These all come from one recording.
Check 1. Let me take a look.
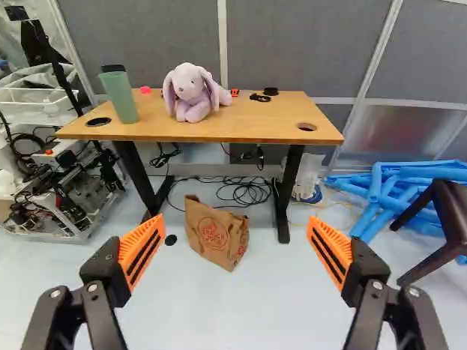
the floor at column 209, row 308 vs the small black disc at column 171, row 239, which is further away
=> The small black disc
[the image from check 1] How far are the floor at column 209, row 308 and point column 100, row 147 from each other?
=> Approx. 43.1 inches
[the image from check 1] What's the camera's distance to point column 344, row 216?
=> Approx. 48.4 inches
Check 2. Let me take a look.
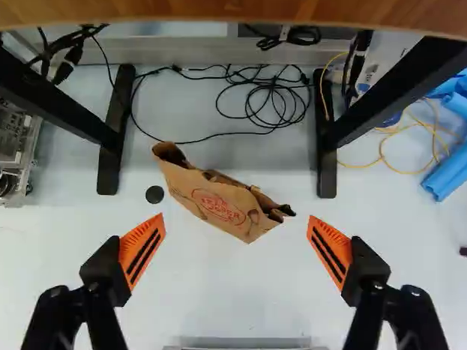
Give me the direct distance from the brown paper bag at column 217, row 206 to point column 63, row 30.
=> Approx. 38.3 inches
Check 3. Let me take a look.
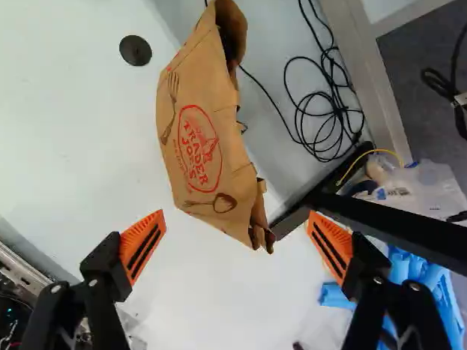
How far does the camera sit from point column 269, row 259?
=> Approx. 26.9 inches
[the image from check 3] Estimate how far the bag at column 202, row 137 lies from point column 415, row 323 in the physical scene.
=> Approx. 12.4 inches
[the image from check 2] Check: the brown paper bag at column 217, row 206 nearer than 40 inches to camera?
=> Yes
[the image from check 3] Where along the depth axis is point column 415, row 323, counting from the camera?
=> Approx. 3.1 inches
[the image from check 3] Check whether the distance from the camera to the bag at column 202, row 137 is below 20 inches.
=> Yes
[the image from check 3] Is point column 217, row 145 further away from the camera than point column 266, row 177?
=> No
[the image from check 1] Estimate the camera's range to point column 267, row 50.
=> Approx. 39.2 inches
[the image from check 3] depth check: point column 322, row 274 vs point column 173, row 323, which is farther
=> Point column 322, row 274
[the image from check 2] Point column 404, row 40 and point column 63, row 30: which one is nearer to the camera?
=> Point column 404, row 40
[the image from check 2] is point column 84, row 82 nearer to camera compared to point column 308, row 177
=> No
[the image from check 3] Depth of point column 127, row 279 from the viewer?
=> Approx. 4.6 inches
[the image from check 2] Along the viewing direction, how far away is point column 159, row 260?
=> Approx. 26.4 inches
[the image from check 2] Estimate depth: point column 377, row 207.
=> Approx. 27.9 inches
